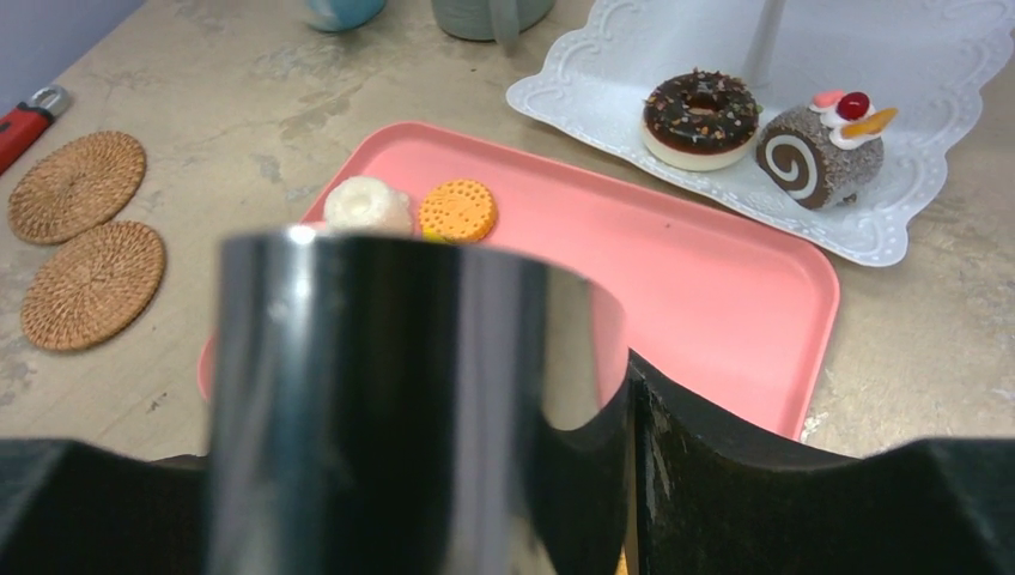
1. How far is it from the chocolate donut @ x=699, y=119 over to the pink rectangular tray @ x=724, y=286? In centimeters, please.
about 9.6 cm
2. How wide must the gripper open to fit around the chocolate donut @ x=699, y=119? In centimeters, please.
about 6.4 cm
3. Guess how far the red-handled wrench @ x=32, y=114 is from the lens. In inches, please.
about 17.1 in
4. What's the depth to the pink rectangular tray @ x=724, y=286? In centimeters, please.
about 28.0 cm
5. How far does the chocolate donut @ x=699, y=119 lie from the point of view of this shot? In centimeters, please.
about 29.1 cm
